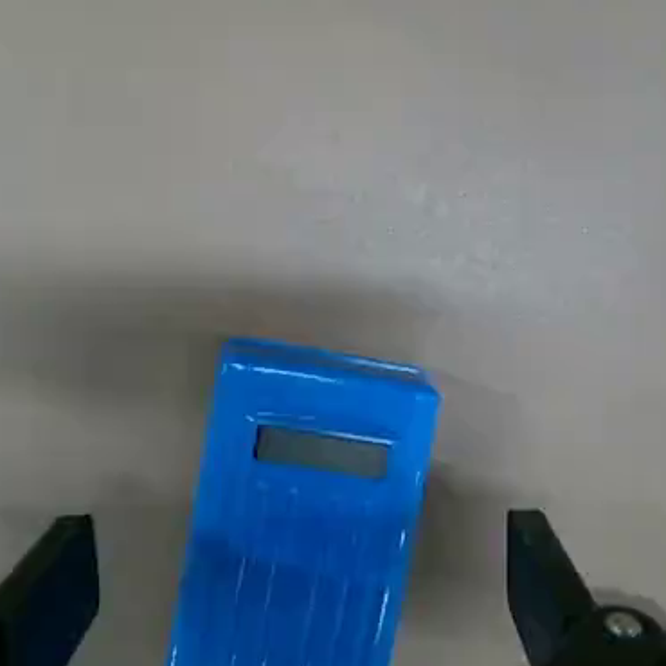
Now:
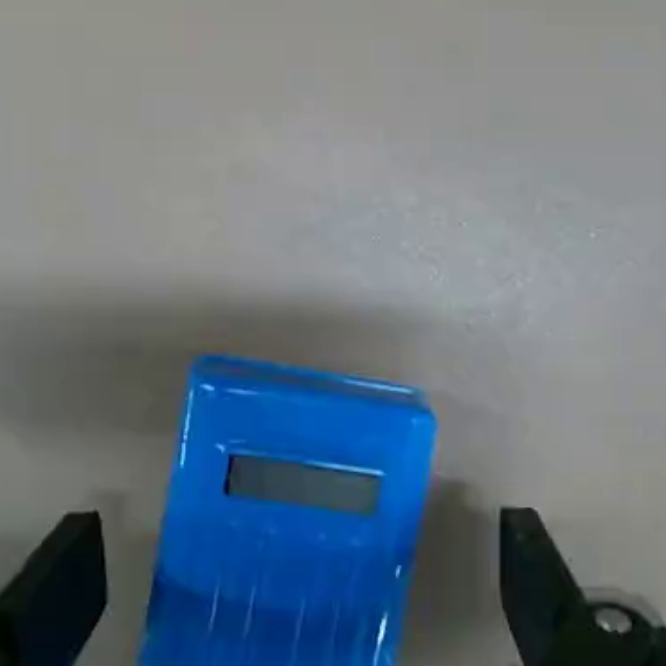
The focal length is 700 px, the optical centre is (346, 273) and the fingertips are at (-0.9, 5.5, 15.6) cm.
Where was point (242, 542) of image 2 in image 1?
[267, 504]
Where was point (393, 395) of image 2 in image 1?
[400, 374]
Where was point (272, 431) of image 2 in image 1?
[294, 404]
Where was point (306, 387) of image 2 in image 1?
[324, 367]
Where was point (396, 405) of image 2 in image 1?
[404, 384]
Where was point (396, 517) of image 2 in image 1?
[403, 484]
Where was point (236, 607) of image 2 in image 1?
[261, 564]
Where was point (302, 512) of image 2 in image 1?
[320, 477]
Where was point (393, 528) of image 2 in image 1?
[400, 493]
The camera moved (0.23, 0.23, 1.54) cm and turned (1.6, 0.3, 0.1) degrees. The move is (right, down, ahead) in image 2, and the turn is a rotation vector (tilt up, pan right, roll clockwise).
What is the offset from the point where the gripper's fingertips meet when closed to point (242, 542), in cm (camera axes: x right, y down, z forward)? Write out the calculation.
In image 1: (267, 504)
Lens distortion: small
Without the rotation = (267, 504) rotated by (-1.6, -0.3, -0.1) degrees = (263, 526)
Parallax in x = 263 − 242 = 21 px
Pixels from centre = 263 − 346 = -83 px
Depth = (focal length × move right − pixels from centre × move ahead) / parallax = (700 × 0.23 − (-83) × 1.54) / 21 = (161 − (-127.82)) / 21 = 288.82 / 21 = 13.8 cm
Right of the camera = (x − centre x) × depth / focal length = (242 − 346) × 13.8 / 700 = -2.1 cm
Down from the camera = (y − centre y) × depth / focal length = (542 − 273) × 13.8 / 700 = 5.3 cm
Offset = (right, down, depth) − fingertips = (-2.1, 5.3, 13.8) − (-0.9, 5.5, 15.6) = (-1.2, -0.2, -1.8) cm
If I closed now, would that point be between the fingertips? yes
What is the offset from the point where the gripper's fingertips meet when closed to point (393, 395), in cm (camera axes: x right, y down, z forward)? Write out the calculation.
In image 1: (400, 374)
Lens distortion: small
Without the rotation = (400, 374) rotated by (-1.6, -0.3, -0.1) degrees = (397, 394)
Parallax in x = 397 − 393 = 4 px, too small to triangulate
Estimated depth ≈ 15.4 cm
Right of the camera = (x − centre x) × depth / focal length = (393 − 346) × 15.4 / 700 = 1.0 cm
Down from the camera = (y − centre y) × depth / focal length = (395 − 273) × 15.4 / 700 = 2.7 cm
Offset = (right, down, depth) − fingertips = (1.0, 2.7, 15.4) − (-0.9, 5.5, 15.6) = (1.9, -2.8, -0.2) cm
If I closed now, would that point be between the fingertips? no
